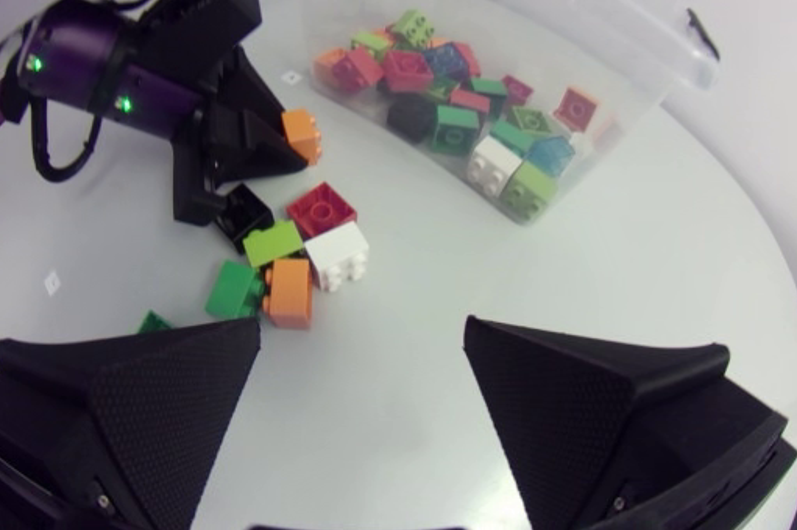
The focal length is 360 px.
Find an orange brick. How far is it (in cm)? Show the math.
Pixel: (289, 275)
Edge pixels: (269, 293), (311, 293)
Size in the image = 311 − 269 = 42 px
Actual size ≈ 2.3 cm
Depth = focal length × actual size / size in the image = 360 × 2.3 / 42 = 19.7 cm
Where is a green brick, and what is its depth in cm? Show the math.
Pixel: (272, 243)
Edge pixels: (246, 252), (297, 232)
Size in the image = √((297 − 246)² + (252 − 232)²) = 55 px
Actual size ≈ 3.1 cm
Depth = focal length × actual size / size in the image = 360 × 3.1 / 55 = 20.3 cm
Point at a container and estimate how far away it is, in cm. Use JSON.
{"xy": [510, 74], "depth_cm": 16.1}
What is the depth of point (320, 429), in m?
0.175
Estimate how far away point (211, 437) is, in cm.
7.0
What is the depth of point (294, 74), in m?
0.315
